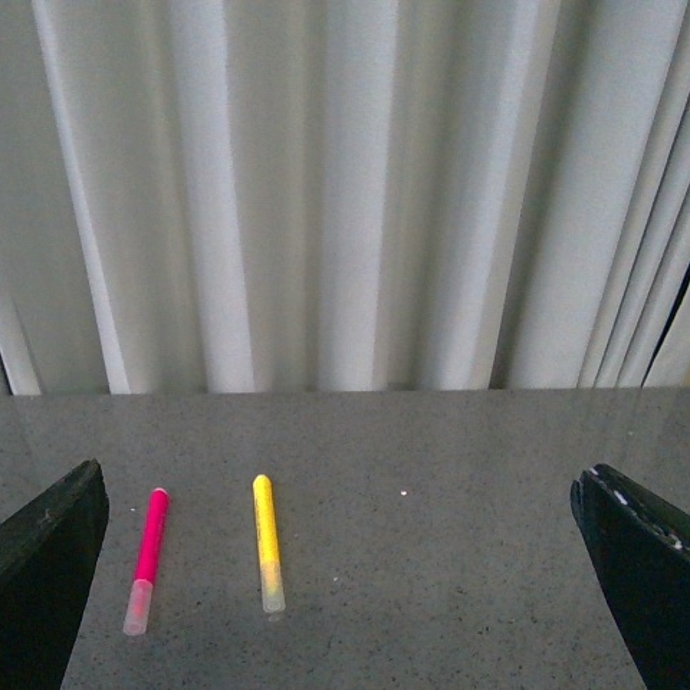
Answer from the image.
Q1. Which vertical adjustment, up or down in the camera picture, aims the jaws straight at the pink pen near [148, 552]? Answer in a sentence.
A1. From the wrist cam's viewpoint, getting the tool on the pink pen near [148, 552] means going down.

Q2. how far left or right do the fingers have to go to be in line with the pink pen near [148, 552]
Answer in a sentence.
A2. Relative to the jaws, the side-to-side position of the pink pen near [148, 552] is 115 mm left.

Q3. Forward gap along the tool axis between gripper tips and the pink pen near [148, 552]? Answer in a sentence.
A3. The along-axis distance from the fingertips to the pink pen near [148, 552] works out to 229 mm.

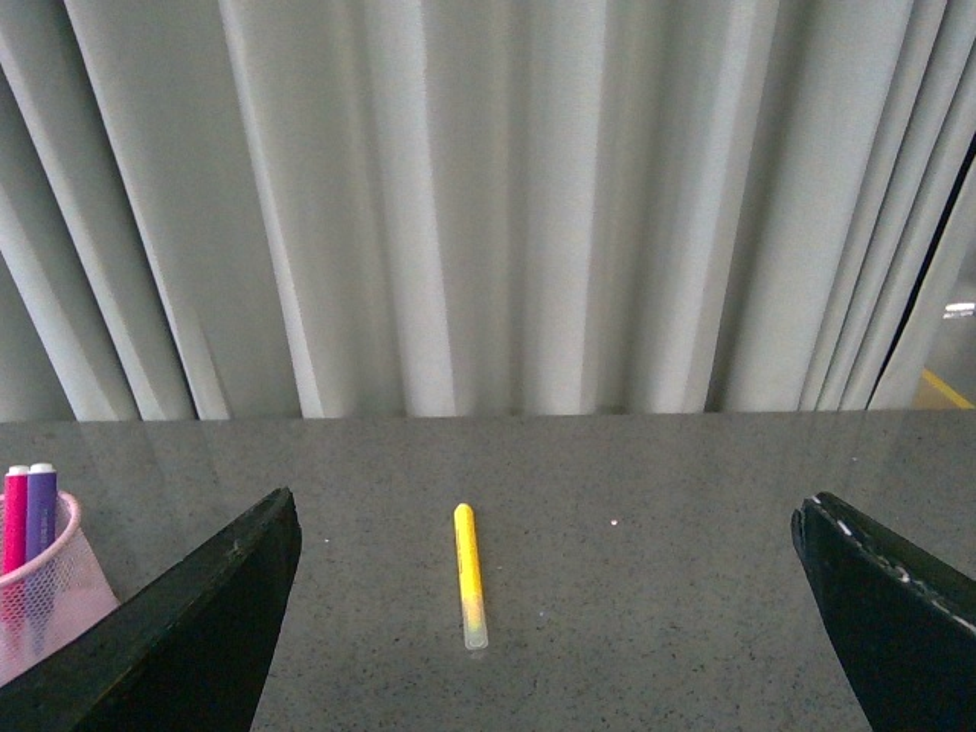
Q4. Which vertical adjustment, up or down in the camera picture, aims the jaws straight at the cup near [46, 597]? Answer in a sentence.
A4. From the wrist cam's viewpoint, getting the tool on the cup near [46, 597] means going down.

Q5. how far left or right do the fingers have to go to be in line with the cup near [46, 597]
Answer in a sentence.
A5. Relative to the jaws, the side-to-side position of the cup near [46, 597] is 273 mm left.

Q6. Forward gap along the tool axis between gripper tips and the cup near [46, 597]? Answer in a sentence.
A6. The along-axis distance from the fingertips to the cup near [46, 597] works out to 168 mm.

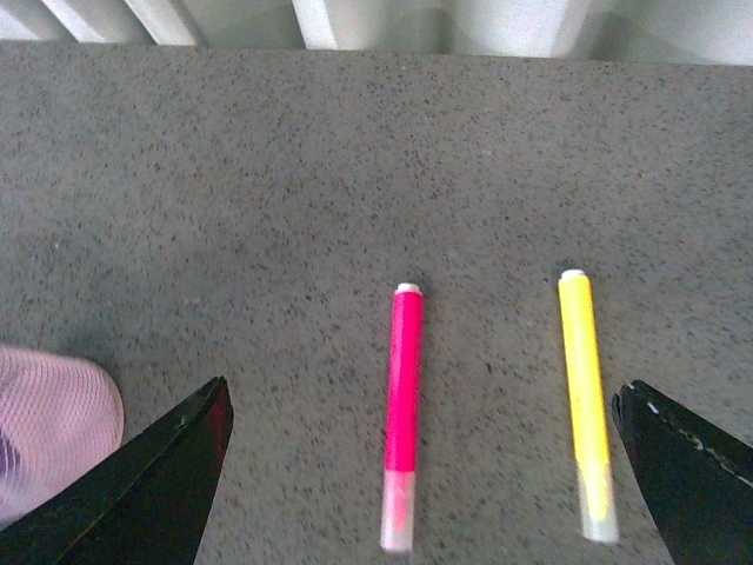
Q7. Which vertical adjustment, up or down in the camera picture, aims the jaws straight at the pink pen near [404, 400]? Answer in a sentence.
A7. From the wrist cam's viewpoint, getting the tool on the pink pen near [404, 400] means going down.

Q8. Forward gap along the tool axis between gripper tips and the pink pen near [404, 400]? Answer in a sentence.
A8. The along-axis distance from the fingertips to the pink pen near [404, 400] works out to 100 mm.

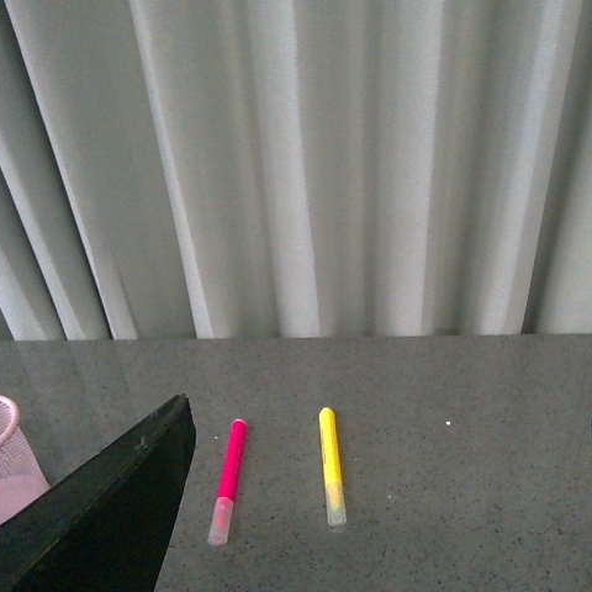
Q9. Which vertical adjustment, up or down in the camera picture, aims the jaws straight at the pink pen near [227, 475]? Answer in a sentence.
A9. From the wrist cam's viewpoint, getting the tool on the pink pen near [227, 475] means going down.

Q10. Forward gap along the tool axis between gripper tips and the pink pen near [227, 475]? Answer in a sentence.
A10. The along-axis distance from the fingertips to the pink pen near [227, 475] works out to 227 mm.

